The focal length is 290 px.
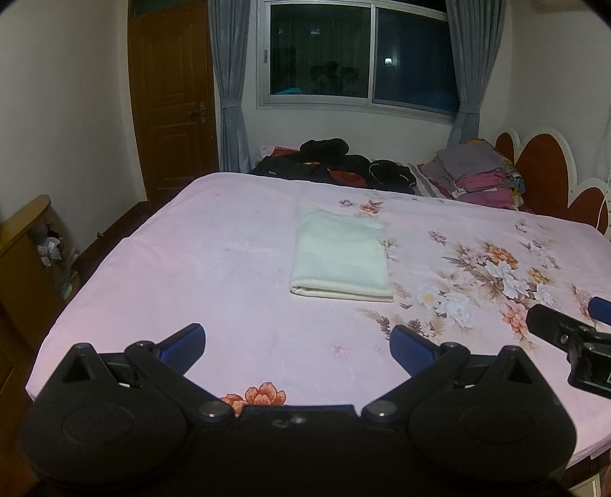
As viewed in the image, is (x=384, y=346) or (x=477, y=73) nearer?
(x=384, y=346)

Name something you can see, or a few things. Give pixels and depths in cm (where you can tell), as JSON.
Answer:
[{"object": "brown door", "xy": [172, 99], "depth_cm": 200.3}, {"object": "pink floral bed", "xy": [214, 244], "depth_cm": 60.0}, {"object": "wooden cabinet", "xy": [23, 263]}, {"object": "pale cream garment", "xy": [341, 260], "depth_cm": 54.2}]

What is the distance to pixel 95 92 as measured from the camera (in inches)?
63.14

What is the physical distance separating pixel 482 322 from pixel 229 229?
22.78 inches

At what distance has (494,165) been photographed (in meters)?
1.49

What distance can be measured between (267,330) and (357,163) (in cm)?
146.7

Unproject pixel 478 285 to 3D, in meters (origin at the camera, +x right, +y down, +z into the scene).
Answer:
(0.381, 0.057, 0.521)

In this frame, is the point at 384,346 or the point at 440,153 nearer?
the point at 384,346

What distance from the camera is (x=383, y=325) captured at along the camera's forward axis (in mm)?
439

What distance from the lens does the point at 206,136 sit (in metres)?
2.18

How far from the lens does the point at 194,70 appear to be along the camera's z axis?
1.85 m

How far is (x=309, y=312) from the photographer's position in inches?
18.06

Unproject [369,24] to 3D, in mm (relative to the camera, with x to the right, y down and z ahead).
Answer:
(543, -1828, 1605)

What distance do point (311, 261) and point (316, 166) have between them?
3.742ft

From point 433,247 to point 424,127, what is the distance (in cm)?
185.3

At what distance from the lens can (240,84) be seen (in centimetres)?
186.8

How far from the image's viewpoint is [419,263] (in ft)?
1.91

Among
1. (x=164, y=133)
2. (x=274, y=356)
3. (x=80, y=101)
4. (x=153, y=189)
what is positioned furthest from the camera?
(x=153, y=189)
